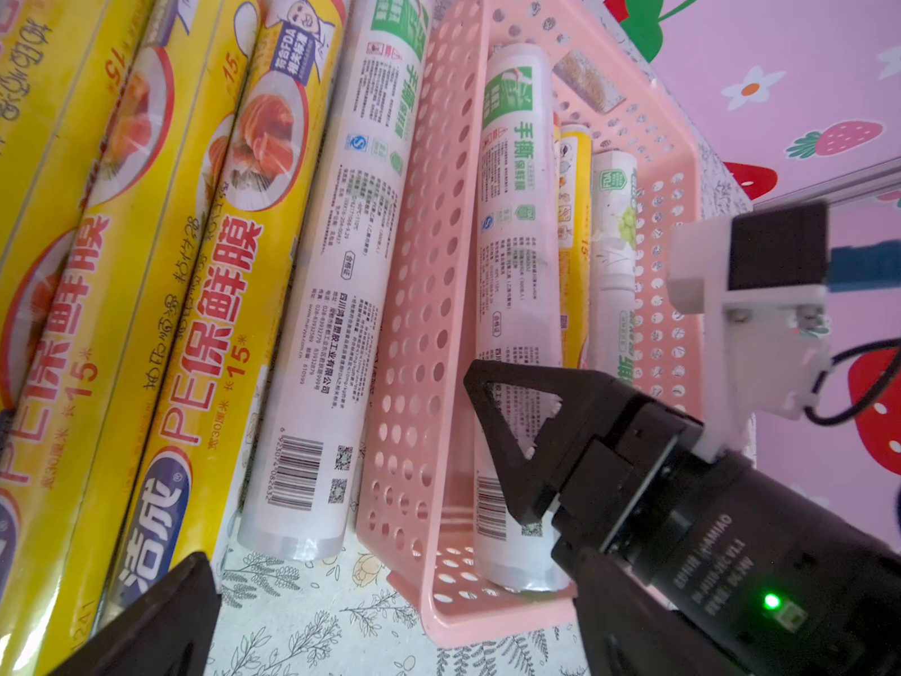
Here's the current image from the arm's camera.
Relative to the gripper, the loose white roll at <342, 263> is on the left.
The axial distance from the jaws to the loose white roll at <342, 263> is 11.6 cm.
